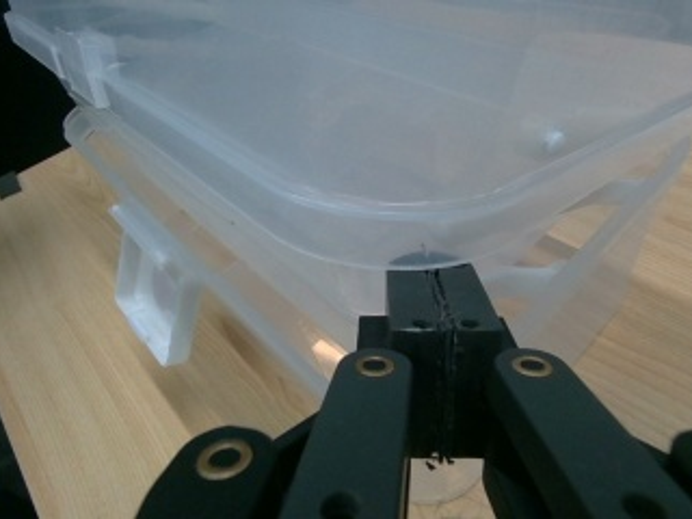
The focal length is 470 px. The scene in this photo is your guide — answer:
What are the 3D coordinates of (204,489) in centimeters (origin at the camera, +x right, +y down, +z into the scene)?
(-1.5, 2.5, 5.3)

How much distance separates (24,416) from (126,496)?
9.6 centimetres

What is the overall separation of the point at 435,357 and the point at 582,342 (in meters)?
0.176

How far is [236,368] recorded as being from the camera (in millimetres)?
276

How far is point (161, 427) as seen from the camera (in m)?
0.261

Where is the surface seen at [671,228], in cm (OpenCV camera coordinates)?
(19.9, -1.9, 27.0)

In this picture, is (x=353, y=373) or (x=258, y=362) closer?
(x=353, y=373)

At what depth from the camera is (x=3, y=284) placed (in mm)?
383

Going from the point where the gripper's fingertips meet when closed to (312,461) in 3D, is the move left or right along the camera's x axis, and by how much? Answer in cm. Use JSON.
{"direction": "left", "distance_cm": 2.2}

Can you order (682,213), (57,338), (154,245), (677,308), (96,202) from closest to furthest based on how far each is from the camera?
(154,245)
(677,308)
(682,213)
(57,338)
(96,202)

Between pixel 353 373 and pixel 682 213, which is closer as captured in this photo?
pixel 353 373

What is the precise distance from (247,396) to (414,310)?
0.198 meters

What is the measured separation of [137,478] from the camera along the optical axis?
24.3cm

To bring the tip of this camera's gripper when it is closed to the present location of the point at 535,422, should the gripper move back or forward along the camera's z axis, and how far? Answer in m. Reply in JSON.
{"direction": "back", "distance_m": 0.054}

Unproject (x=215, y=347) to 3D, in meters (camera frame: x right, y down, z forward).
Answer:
(-0.078, 0.053, 0.291)

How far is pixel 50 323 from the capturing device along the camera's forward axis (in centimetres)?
33.9

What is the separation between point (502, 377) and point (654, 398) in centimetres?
18.9

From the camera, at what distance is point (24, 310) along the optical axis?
13.97 inches

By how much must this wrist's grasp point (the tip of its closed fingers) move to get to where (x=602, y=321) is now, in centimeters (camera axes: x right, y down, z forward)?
(11.3, 2.5, 11.9)

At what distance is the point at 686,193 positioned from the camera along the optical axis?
0.287 metres

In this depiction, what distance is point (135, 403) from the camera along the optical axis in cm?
27.6

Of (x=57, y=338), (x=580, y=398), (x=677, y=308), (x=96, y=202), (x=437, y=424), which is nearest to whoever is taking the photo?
(x=580, y=398)

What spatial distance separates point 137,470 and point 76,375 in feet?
0.287

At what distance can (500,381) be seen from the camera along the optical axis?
6.8 centimetres

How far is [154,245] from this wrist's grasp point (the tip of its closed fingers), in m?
0.144

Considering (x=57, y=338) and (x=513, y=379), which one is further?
(x=57, y=338)

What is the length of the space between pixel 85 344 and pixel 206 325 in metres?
0.082
